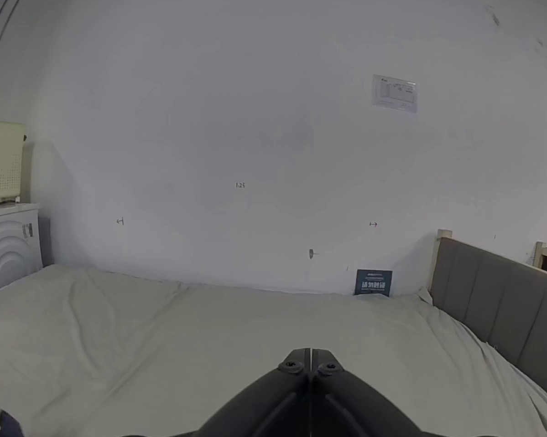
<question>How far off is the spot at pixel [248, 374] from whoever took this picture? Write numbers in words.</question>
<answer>fifty-five centimetres</answer>
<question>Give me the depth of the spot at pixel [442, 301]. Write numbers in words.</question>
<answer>eighty-eight centimetres</answer>
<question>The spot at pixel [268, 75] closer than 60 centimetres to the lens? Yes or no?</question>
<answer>no</answer>
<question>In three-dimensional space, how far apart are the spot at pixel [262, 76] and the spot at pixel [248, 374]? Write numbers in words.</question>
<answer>one hundred sixteen centimetres</answer>
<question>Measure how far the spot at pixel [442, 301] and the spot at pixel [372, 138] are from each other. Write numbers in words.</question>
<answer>seventy-eight centimetres</answer>
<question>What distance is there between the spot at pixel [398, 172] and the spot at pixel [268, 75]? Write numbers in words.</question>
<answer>seventy-five centimetres</answer>
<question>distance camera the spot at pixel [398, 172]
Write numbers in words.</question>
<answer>one hundred eight centimetres</answer>
